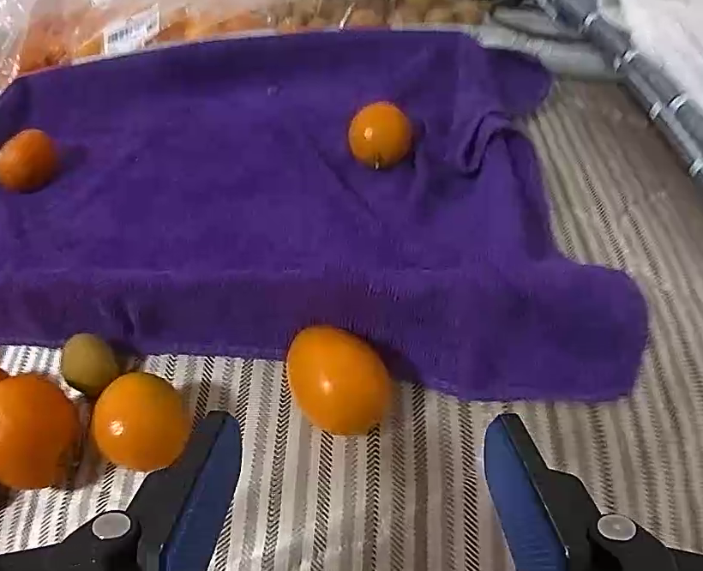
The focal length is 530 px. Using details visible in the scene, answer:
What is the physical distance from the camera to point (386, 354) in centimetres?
18.4

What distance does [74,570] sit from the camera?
0.062 metres

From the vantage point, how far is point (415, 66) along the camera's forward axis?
0.290 m

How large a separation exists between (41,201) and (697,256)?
356mm

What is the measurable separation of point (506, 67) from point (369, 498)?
0.253m

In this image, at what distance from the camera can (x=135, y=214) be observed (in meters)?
0.254

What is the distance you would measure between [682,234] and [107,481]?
0.276 metres

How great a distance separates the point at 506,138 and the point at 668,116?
0.107 meters

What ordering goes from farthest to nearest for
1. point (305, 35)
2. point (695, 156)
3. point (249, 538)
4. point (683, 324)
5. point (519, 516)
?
point (305, 35) → point (695, 156) → point (683, 324) → point (249, 538) → point (519, 516)

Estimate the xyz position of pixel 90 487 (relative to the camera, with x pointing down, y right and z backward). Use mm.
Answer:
(74, -96, -166)

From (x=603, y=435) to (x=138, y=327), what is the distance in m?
0.178

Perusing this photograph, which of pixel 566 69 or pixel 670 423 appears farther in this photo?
pixel 566 69

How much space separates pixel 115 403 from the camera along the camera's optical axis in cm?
15.9

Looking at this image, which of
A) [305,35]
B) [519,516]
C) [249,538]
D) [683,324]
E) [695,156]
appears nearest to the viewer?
[519,516]

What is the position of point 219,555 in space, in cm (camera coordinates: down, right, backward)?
(8.7, -4.3, -15.0)

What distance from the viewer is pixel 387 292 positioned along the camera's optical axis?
0.554 ft

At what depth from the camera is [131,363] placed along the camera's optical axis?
20.2 centimetres

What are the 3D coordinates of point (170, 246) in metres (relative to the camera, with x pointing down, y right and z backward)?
(-0.018, -0.084, -0.236)

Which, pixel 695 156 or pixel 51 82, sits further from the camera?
pixel 51 82

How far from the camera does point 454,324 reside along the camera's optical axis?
0.169 m

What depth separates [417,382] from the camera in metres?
0.187

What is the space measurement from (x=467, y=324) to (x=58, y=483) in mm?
156

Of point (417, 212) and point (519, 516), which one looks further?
point (417, 212)
